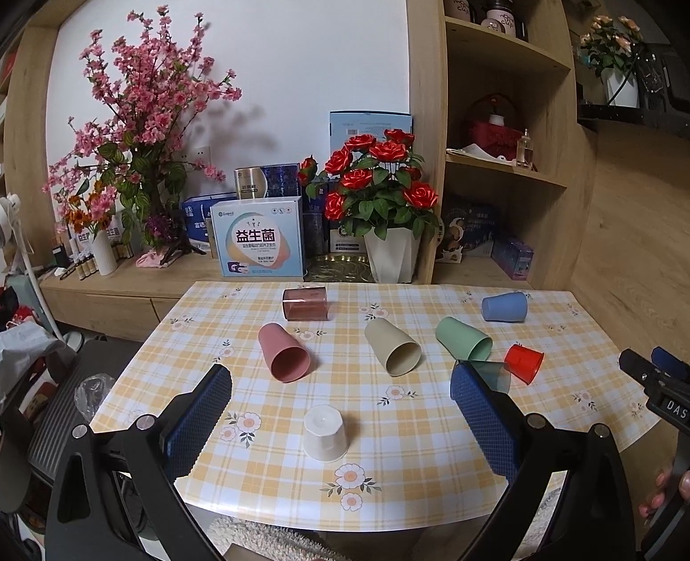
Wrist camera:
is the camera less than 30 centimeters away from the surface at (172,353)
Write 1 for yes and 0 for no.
0
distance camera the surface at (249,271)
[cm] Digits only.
82.8
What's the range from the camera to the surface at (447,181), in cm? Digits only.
91.2
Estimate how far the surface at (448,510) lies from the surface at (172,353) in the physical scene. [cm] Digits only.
56.8
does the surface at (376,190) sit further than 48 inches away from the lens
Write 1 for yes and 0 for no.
0
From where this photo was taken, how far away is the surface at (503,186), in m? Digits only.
0.900
